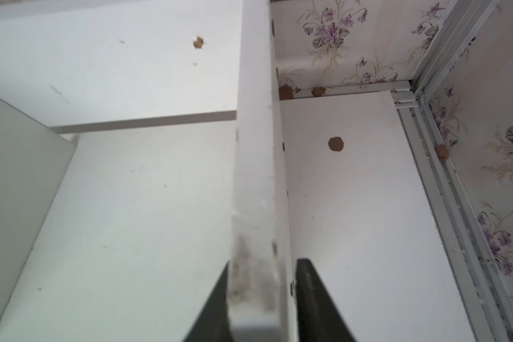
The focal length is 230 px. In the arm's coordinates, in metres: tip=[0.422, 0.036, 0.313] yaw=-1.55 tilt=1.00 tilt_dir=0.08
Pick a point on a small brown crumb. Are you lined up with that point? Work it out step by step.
Small brown crumb: at (336, 144)
Going straight down, the gripper lands at: (272, 276)
Gap right in the picture ≈ 0.113 m
Gap up in the picture ≈ 0.222 m
Picture right, in the arm's axes = (cos(yaw), sin(yaw)) = (cos(-1.55), sin(-1.55)) = (0.021, -1.000)
Picture up, in the arm's axes = (-sin(yaw), cos(yaw)) = (1.000, 0.021)
Move = gap right × picture right + gap up × picture up = 0.113 × (0.021, -1.000) + 0.222 × (1.000, 0.021) = (0.224, -0.108) m
Target = tip + move = (0.422, 0.036) + (0.224, -0.108) = (0.646, -0.072) m
Distance to move = √(0.224² + (-0.108)²) = 0.249 m
Lined up (within 0.02 m)? 0.249 ≥ 0.02, so no
